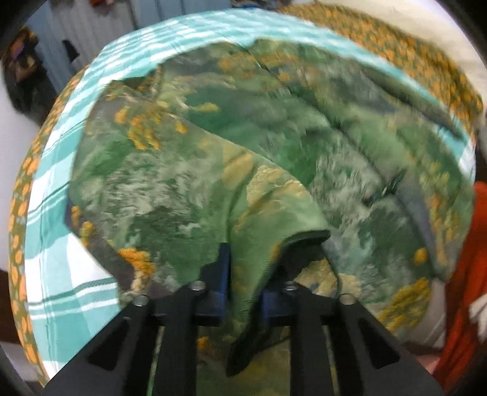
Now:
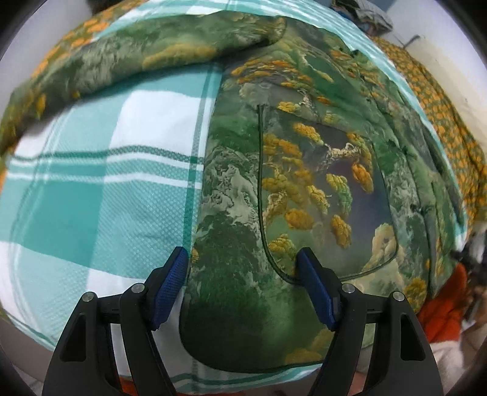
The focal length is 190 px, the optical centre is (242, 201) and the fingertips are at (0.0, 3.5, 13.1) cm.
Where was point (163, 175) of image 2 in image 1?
[103, 299]
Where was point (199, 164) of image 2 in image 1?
[113, 282]
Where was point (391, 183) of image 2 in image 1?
[316, 194]
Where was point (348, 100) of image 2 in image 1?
[236, 121]
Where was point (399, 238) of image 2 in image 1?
[345, 265]
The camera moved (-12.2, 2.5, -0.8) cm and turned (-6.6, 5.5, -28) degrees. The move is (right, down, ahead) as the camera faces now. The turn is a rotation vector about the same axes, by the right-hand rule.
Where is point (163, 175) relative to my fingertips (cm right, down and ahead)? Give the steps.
Same point in image 1: (103, 299)
Lens distortion: too large to triangulate
Estimated depth ≈ 14.0 cm
Right of the camera ≈ -6.2 cm
Down from the camera ≈ -2.1 cm
Offset = (right, down, depth) - fingertips = (-6.2, -2.1, 14.0) - (0.0, 3.5, 13.1) = (-6.2, -5.6, 0.9) cm
Between the fingers? no
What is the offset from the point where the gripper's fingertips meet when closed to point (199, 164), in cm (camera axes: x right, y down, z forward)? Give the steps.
Same point in image 1: (113, 282)
Lens distortion: too large to triangulate
Estimated depth ≈ 15.1 cm
Right of the camera ≈ -3.5 cm
Down from the camera ≈ -3.1 cm
Offset = (right, down, depth) - fingertips = (-3.5, -3.1, 15.1) - (0.0, 3.5, 13.1) = (-3.5, -6.6, 2.0) cm
Between the fingers? no
